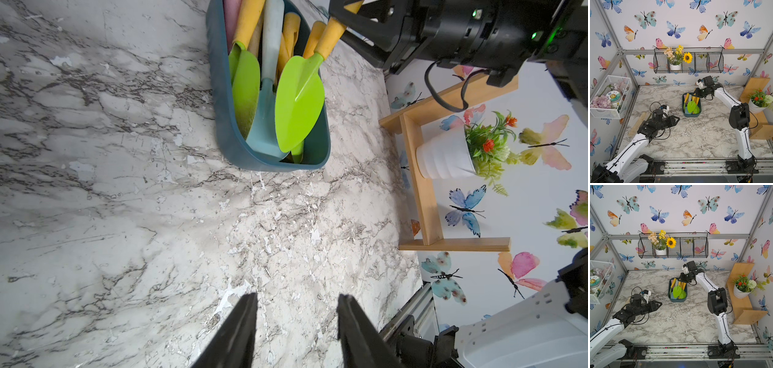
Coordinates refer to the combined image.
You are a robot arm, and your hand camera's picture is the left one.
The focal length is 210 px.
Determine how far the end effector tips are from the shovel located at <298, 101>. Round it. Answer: 22 cm
